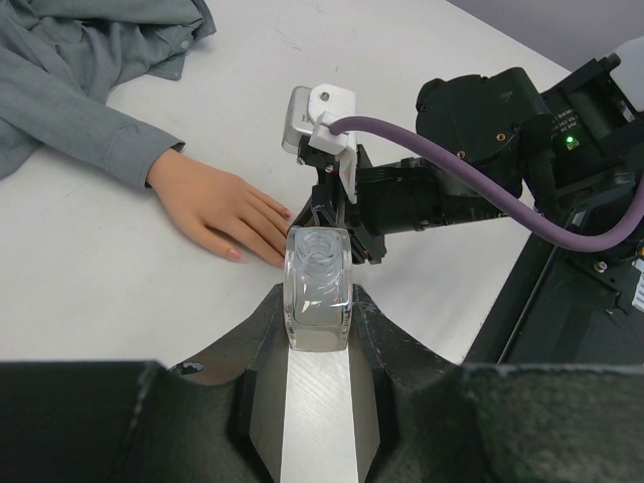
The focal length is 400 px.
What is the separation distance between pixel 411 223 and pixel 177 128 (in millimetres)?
332

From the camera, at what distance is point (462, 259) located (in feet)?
1.52

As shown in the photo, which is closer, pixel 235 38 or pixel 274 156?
pixel 274 156

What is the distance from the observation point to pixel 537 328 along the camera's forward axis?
0.43 meters

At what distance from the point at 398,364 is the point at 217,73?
0.55 m

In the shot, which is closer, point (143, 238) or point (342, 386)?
point (342, 386)

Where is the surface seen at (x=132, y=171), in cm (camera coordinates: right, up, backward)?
(-19.8, 7.8, -40.5)

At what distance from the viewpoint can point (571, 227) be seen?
1.637 ft

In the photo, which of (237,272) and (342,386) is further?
(237,272)

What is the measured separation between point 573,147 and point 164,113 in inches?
17.53

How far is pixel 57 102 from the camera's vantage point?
15.78 inches

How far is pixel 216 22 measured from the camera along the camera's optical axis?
576 millimetres

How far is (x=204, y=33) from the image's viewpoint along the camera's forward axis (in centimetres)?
52.6

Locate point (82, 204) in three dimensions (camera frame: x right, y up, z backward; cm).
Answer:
(-26.2, 4.6, -42.3)

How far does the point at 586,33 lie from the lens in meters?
0.64

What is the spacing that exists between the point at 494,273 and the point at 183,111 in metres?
0.43

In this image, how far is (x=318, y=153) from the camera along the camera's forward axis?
0.807 feet

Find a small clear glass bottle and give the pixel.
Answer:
(319, 287)
